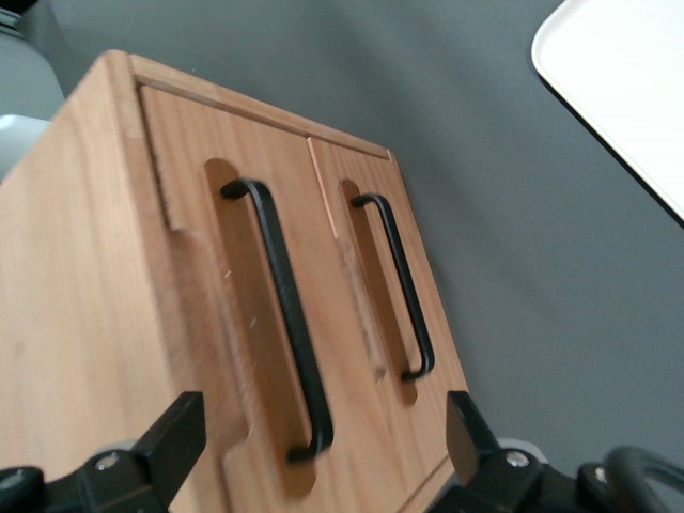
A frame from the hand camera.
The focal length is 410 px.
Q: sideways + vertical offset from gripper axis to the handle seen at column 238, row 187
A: 5.7 centimetres to the left, 8.3 centimetres up.
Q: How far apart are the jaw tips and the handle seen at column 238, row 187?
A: 14.7 centimetres.
